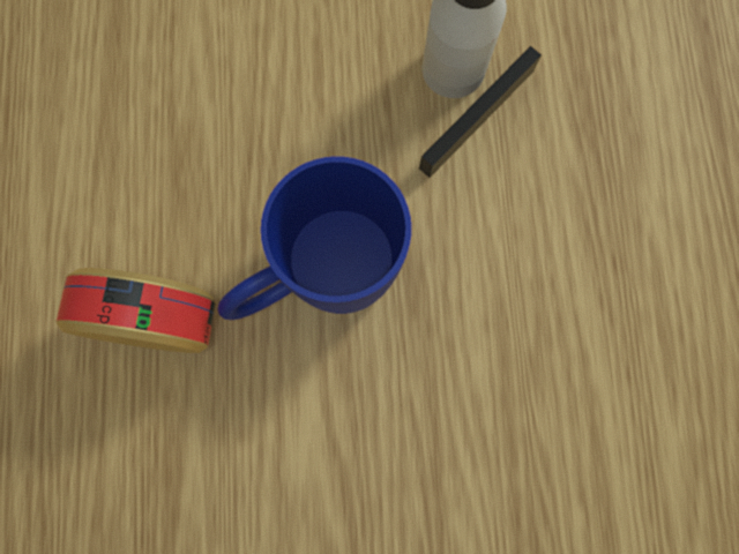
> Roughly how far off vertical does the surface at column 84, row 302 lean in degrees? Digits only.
69
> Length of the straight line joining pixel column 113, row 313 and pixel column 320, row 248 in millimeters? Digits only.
140
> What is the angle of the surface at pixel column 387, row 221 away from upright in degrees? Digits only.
5
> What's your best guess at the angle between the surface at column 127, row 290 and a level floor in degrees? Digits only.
9
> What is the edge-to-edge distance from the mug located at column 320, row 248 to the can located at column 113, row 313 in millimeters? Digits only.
5
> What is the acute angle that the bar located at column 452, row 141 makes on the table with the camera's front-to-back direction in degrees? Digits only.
43
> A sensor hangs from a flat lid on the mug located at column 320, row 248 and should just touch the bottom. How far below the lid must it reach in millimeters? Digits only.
75
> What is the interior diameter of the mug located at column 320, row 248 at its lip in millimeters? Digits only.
76
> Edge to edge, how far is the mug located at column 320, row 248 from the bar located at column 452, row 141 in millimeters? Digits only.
44
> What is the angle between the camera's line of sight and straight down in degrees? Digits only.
12
